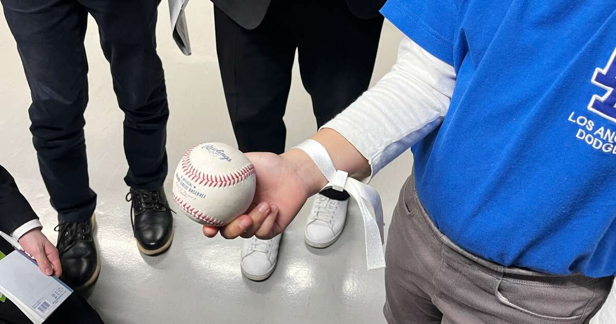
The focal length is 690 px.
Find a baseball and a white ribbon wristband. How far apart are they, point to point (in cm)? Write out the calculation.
Baseball: at (213, 184), depth ~ 62.3 cm
White ribbon wristband: at (358, 195), depth ~ 59.2 cm
Gap across the image ~ 12.9 cm
Depth gap = 62.3 - 59.2 = 3.1 cm
Straight-line distance = sqrt(gap across the image**2 + depth gap**2) = sqrt(12.9**2 + 3.1**2) = 13.3 cm
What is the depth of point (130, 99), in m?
0.92
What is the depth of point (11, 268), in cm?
85.2
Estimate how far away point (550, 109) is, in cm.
51.0
